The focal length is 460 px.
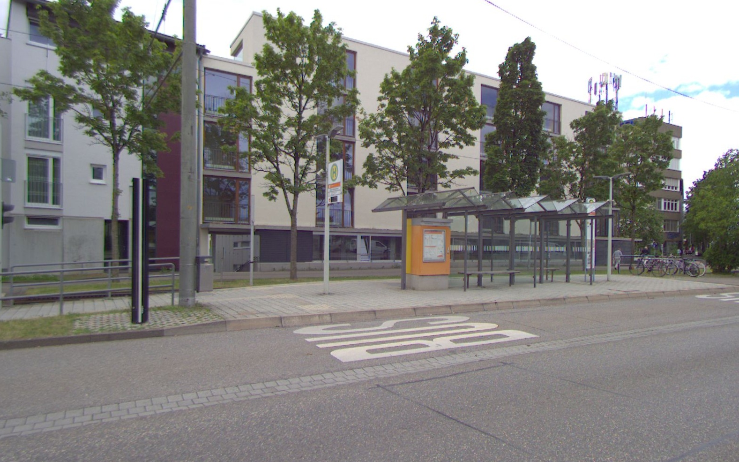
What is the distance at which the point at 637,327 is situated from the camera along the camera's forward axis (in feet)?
30.0

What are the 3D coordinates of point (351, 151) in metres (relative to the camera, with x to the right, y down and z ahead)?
(-1.14, -4.71, 28.71)

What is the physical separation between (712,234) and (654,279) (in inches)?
422

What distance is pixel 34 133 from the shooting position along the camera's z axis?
1973 cm

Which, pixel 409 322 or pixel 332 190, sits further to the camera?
pixel 332 190

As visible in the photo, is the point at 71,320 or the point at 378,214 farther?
the point at 378,214

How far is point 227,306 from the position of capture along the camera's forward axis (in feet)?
30.0

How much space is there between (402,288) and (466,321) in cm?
397

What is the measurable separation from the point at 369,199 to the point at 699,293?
60.4ft

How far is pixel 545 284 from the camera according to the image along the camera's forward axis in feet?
47.8

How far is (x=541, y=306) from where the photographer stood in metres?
11.1

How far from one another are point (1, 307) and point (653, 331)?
42.9 feet

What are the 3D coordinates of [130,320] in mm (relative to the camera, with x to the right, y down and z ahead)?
(-3922, 1411, 7567)

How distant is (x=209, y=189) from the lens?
2675 cm

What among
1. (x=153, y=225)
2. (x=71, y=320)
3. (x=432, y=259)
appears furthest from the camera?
(x=153, y=225)

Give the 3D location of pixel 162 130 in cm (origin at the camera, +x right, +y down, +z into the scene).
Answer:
(-830, -386, 1871)

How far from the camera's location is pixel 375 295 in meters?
11.0

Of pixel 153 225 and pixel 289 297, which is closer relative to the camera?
pixel 289 297

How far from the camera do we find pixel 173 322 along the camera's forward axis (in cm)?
745

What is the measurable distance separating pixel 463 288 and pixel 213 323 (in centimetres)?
719

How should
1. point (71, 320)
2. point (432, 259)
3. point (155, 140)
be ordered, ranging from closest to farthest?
point (71, 320)
point (432, 259)
point (155, 140)

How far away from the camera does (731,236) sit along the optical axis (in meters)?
24.7

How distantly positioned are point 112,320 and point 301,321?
124 inches
